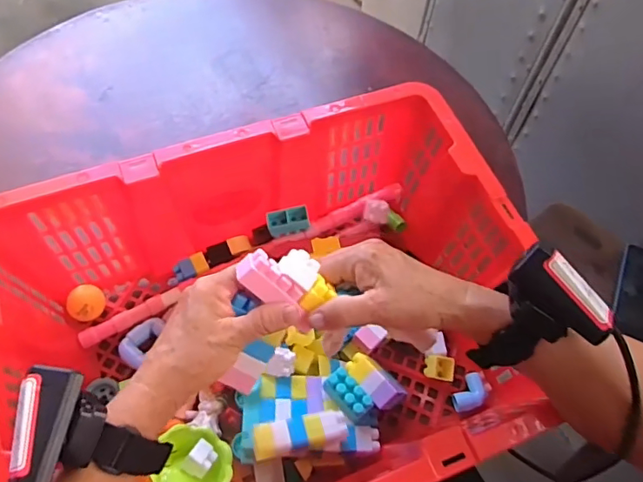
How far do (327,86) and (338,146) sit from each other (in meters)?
0.252

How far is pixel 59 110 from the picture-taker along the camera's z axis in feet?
2.345

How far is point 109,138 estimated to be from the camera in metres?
0.699

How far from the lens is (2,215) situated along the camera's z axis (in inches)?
17.63

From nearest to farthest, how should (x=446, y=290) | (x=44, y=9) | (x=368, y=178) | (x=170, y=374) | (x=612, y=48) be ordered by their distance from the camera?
(x=170, y=374)
(x=446, y=290)
(x=368, y=178)
(x=612, y=48)
(x=44, y=9)

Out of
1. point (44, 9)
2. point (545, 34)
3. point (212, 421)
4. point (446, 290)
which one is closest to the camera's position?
point (446, 290)

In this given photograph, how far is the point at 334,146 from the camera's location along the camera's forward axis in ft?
1.836

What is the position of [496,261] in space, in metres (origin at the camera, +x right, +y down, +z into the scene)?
(0.166, 0.019, 0.499)

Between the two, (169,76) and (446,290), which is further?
(169,76)

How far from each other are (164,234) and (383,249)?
0.852ft

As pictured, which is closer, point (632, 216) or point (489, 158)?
point (489, 158)

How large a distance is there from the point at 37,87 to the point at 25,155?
116 mm

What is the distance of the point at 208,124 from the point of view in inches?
27.79

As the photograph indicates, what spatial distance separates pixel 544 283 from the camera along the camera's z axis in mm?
342

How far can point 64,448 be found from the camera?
295 millimetres

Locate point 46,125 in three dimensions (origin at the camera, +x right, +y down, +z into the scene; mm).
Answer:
(-379, -159, 702)

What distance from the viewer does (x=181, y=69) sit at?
2.523ft

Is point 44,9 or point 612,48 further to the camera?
point 44,9

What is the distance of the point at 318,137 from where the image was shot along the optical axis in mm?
531

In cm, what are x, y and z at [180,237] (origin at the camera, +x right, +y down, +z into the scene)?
(-15.3, -0.4, 55.8)

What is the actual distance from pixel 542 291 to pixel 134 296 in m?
0.424

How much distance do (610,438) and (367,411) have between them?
0.192m

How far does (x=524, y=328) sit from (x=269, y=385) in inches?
9.46
